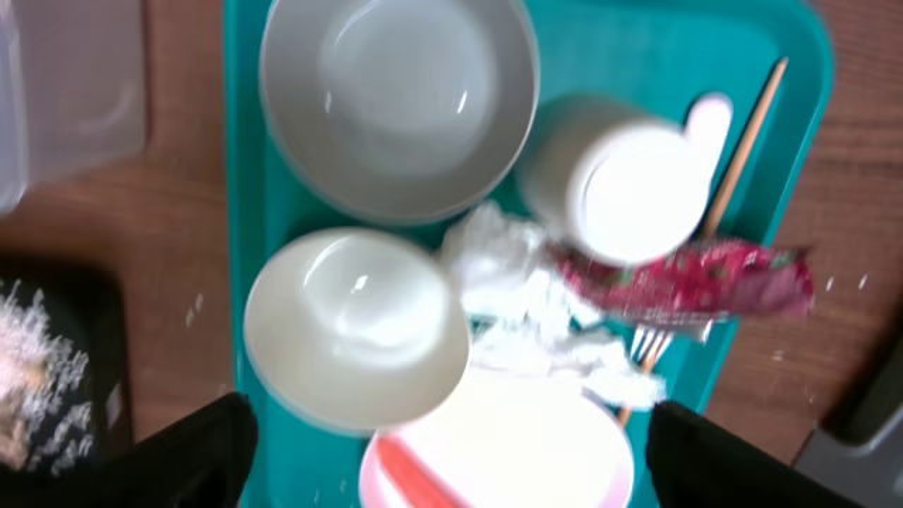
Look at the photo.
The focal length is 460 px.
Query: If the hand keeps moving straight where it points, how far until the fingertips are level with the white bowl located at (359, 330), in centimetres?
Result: 16.5
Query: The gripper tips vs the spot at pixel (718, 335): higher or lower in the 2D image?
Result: lower
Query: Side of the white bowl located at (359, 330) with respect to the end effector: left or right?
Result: left
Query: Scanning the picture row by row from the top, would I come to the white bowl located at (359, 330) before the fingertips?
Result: yes
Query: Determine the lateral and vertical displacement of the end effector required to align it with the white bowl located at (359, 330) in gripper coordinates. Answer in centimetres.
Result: 5.8 left, 9.6 down
